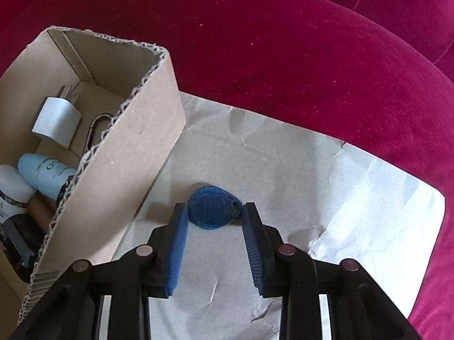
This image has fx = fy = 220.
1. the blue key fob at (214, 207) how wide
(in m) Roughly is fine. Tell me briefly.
The blue key fob at (214, 207): about 0.03 m.
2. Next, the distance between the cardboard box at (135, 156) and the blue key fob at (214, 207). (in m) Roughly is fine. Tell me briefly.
My estimate is 0.05 m.
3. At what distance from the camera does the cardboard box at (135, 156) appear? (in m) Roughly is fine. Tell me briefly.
Around 0.09 m.
